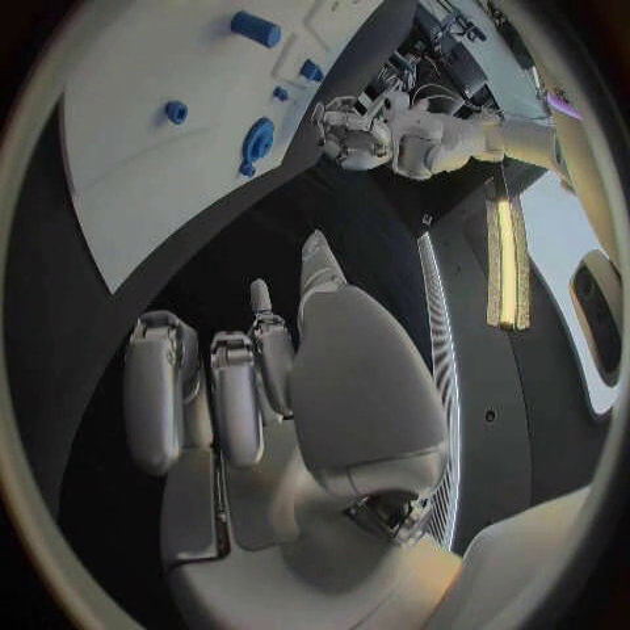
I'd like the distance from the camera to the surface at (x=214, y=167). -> Roughly 18.0cm.
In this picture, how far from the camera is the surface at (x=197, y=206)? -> Roughly 20.2cm.
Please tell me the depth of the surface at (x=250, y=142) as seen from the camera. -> Approximately 19.7cm.
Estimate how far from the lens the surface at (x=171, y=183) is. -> Estimated at 12.9cm.
